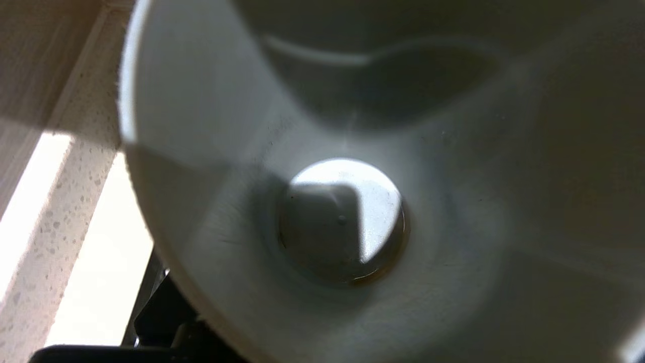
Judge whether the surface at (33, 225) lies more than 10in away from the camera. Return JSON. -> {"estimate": false}
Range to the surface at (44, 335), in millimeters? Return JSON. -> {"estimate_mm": 196}
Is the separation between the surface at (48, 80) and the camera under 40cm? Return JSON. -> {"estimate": true}
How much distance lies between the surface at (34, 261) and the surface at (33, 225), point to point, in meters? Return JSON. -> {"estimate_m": 0.021}
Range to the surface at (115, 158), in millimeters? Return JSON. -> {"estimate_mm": 243}
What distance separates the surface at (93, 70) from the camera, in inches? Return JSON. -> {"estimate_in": 8.8}
